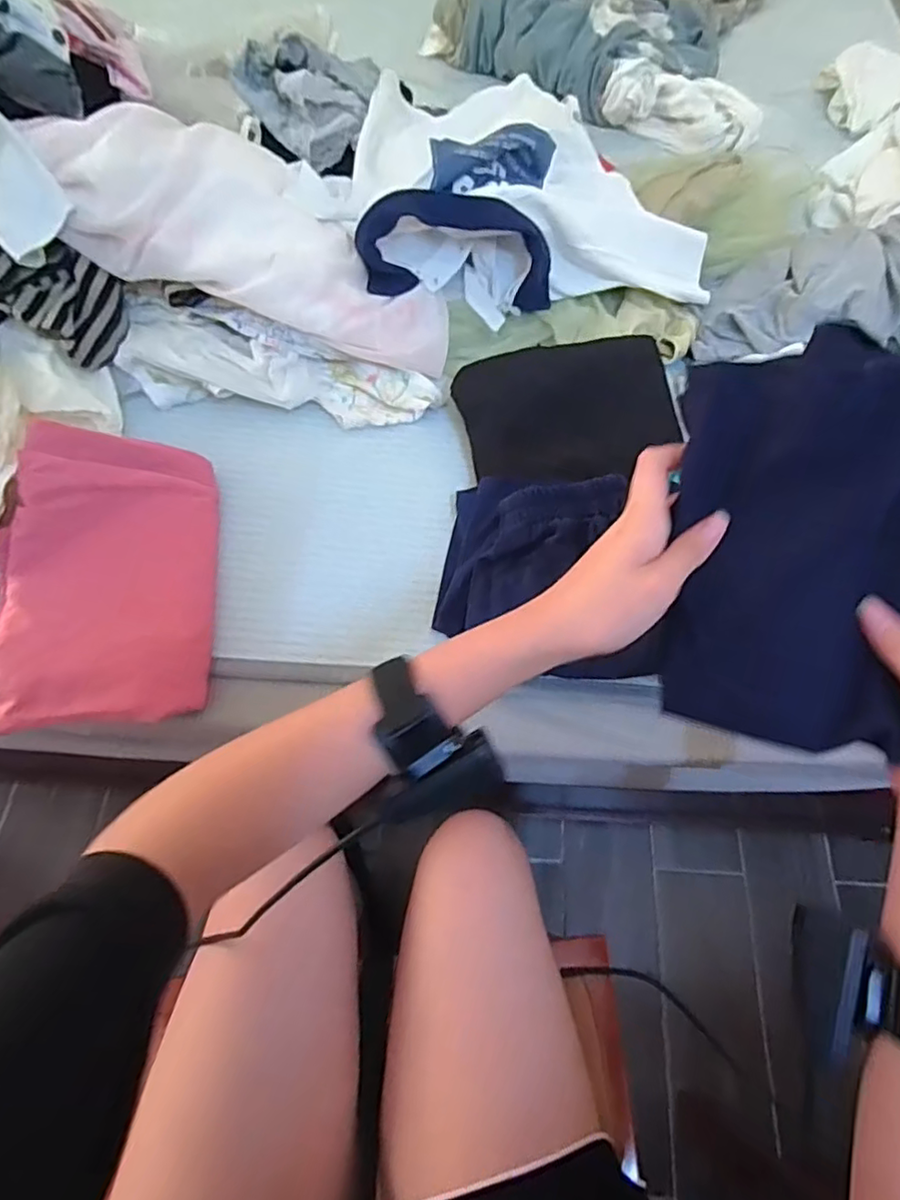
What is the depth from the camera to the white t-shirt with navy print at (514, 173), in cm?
71.8
